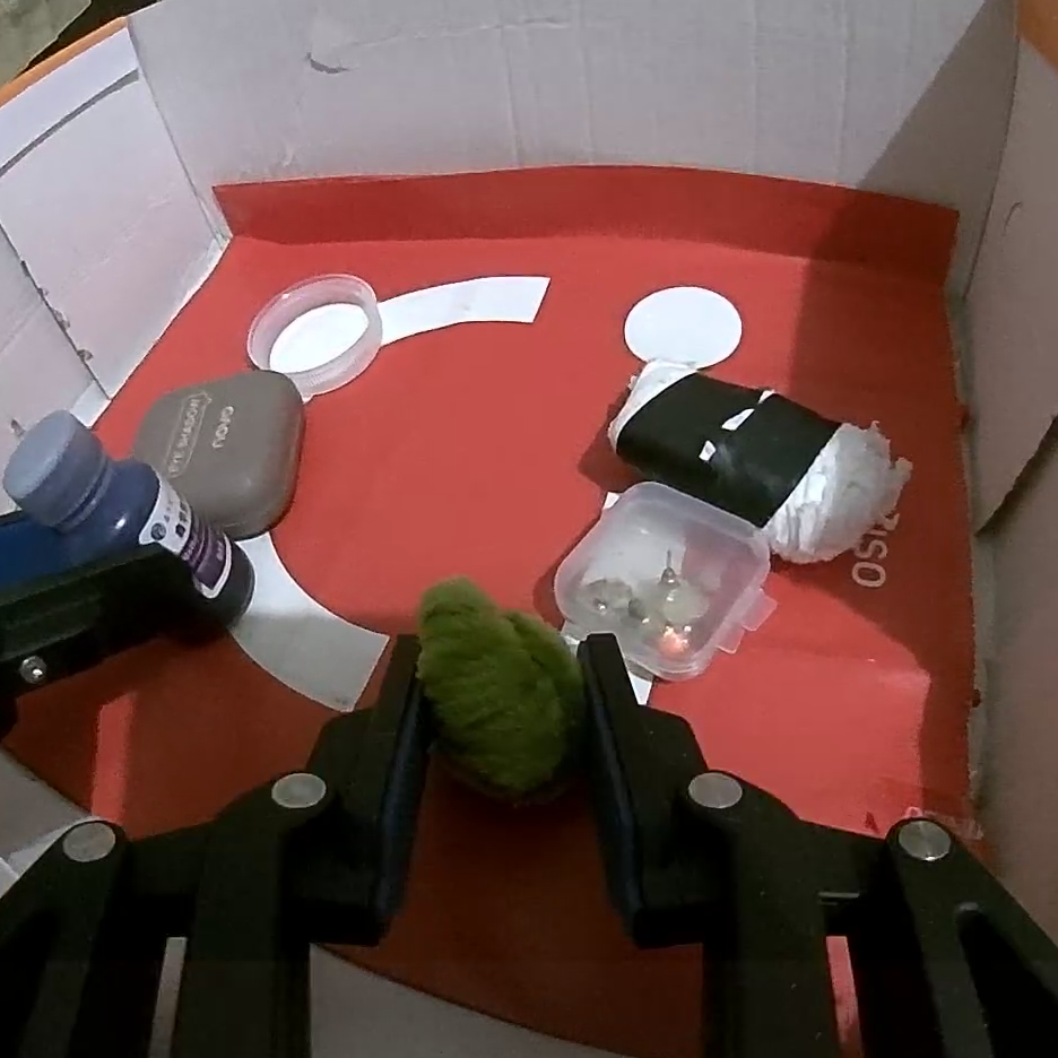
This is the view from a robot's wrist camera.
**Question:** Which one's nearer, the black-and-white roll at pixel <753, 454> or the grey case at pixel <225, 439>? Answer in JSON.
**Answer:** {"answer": "black-and-white roll"}

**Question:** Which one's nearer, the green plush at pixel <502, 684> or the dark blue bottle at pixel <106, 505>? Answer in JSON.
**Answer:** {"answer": "green plush"}

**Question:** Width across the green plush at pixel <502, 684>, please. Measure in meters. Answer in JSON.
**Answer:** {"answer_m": 0.023}

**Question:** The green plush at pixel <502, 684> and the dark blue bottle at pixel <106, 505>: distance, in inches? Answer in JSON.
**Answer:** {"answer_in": 3.2}

